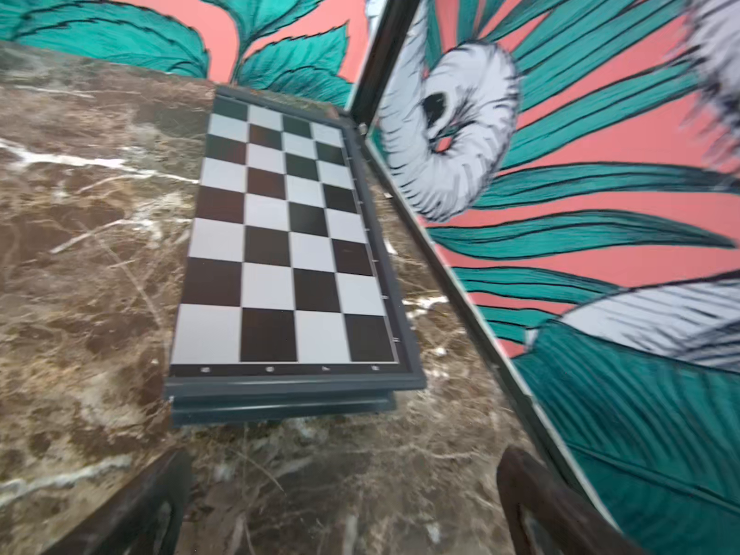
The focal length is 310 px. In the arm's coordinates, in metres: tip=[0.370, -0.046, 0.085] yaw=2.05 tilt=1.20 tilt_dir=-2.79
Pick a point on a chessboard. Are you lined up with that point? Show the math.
Chessboard: at (281, 241)
Spot straight below the gripper: (291, 506)
Error right in the picture ≈ -0.026 m
Error up in the picture ≈ 0.122 m
Picture right, in the arm's axes = (cos(yaw), sin(yaw)) = (cos(2.05), sin(2.05)) = (-0.461, 0.887)
Picture up, in the arm's axes = (-sin(yaw), cos(yaw)) = (-0.887, -0.461)
Move = error right × picture right + error up × picture up = -0.026 × (-0.461, 0.887) + 0.122 × (-0.887, -0.461) = (-0.096, -0.079) m
Goal = tip + move = (0.370, -0.046) + (-0.096, -0.079) = (0.274, -0.125) m
Length of the move = √((-0.096)² + (-0.079)²) = 0.124 m
Lined up (within 0.02 m)? 0.124 ≥ 0.02, so no
